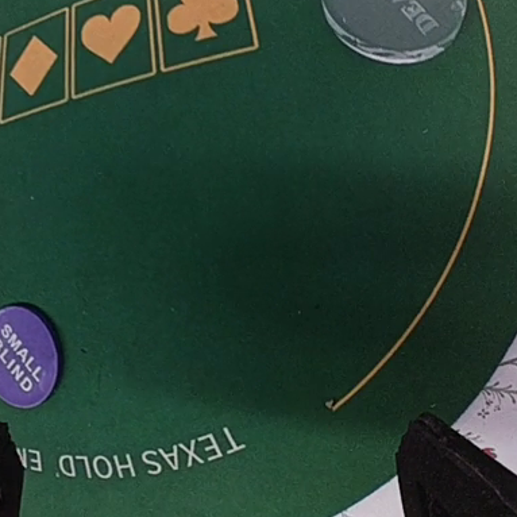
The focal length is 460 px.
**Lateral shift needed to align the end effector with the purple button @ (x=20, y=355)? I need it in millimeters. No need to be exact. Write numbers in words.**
Eighty-two millimetres left

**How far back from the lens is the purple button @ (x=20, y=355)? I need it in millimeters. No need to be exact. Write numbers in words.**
One hundred eighty-seven millimetres

